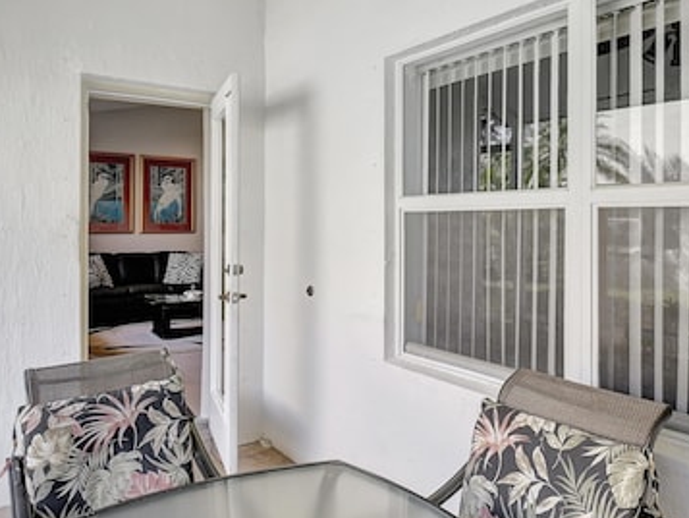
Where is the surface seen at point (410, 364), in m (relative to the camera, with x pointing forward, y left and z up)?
(2.54, -0.29, -0.47)

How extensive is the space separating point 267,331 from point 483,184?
1.83 m

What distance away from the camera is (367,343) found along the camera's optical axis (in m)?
2.76

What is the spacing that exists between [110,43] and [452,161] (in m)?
1.92

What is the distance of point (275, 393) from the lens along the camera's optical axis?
138 inches

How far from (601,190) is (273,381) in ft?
7.61

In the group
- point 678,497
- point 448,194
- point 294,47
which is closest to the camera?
point 678,497

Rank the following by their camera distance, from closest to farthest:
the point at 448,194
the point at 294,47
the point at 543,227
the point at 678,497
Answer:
the point at 678,497 → the point at 543,227 → the point at 448,194 → the point at 294,47

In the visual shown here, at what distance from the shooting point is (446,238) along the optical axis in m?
2.48

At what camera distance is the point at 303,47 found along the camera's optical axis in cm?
320

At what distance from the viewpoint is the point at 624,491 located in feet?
4.39

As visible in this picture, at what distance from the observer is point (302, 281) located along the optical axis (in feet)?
10.7

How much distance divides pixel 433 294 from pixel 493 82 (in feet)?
3.01

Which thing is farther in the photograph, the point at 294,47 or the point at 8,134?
the point at 294,47

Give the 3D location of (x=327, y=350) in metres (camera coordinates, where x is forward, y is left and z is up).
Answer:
(3.05, 0.09, -0.49)

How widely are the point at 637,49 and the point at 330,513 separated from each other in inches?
63.9

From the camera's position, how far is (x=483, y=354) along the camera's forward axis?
90.8 inches

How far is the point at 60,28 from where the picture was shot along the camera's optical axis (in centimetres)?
291

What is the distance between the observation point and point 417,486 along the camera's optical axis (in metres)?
2.38

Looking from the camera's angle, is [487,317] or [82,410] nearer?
[82,410]

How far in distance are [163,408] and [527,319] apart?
4.27ft

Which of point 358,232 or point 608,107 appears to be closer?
point 608,107

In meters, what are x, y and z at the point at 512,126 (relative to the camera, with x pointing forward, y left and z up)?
(2.17, -0.63, 0.49)
